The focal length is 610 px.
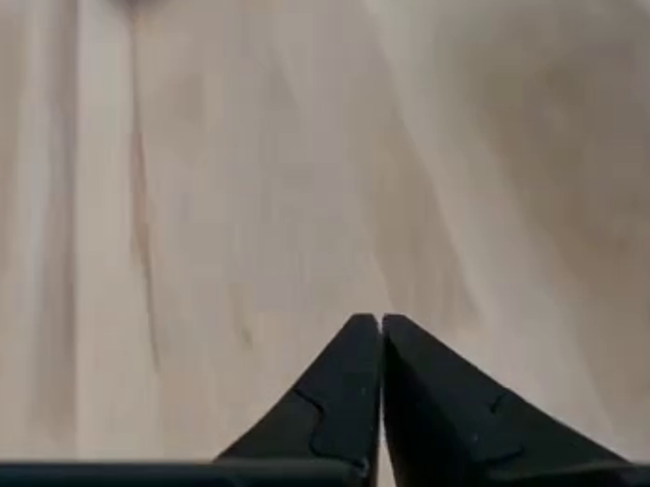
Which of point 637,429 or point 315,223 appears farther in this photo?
point 315,223

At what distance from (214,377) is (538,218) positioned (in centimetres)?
22.2

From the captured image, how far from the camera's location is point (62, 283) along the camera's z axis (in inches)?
14.91

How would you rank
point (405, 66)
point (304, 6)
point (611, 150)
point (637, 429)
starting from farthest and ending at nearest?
point (304, 6), point (405, 66), point (611, 150), point (637, 429)

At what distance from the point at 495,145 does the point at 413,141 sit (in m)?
0.06

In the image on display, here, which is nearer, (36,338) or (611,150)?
(36,338)

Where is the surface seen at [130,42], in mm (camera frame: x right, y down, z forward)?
(-161, -166, 490)

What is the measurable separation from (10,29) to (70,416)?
35.3cm

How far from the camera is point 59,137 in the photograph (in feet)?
1.45

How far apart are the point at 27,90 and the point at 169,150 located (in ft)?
0.46

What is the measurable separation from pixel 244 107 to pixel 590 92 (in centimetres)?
25.1

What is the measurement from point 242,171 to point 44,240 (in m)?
0.14

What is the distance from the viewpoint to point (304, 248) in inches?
15.06

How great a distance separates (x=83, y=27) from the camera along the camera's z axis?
50.3 cm

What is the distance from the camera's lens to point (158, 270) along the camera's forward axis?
381 millimetres

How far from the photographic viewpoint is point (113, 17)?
1.662ft

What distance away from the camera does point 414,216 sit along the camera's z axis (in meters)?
0.39

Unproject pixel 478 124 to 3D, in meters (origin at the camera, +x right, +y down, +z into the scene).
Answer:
(0.107, -0.084, 0.425)

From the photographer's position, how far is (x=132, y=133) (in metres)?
0.44

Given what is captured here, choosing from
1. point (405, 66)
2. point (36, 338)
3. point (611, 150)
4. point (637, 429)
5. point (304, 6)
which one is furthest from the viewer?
point (304, 6)

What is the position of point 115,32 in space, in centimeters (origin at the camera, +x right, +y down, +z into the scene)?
(-17.5, -17.6, 49.7)

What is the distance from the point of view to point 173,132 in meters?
0.44

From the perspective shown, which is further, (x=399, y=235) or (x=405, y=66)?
(x=405, y=66)
